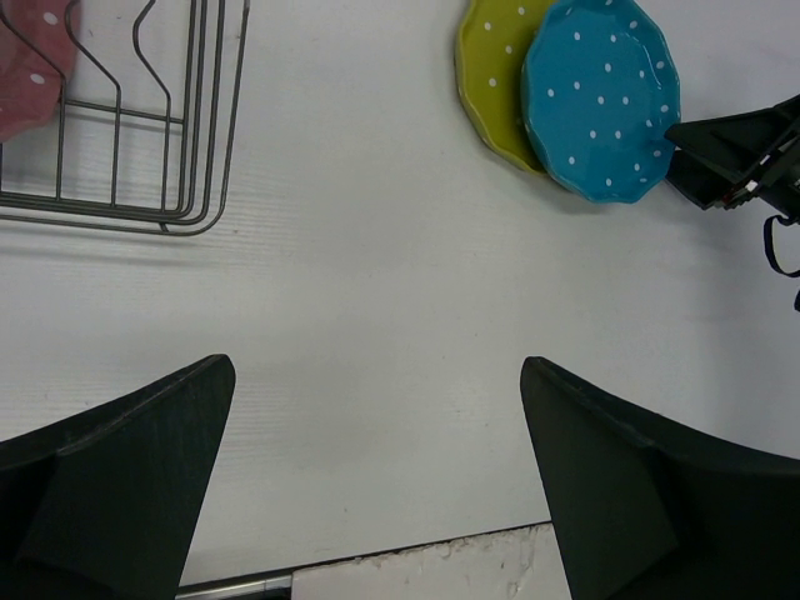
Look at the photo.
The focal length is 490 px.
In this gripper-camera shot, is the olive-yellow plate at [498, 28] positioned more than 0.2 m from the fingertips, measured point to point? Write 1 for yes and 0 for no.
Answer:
1
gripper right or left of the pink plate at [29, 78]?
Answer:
Right.
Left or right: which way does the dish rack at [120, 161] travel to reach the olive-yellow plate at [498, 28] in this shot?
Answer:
Right.
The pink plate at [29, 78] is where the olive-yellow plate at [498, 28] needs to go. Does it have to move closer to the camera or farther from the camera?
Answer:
Closer.
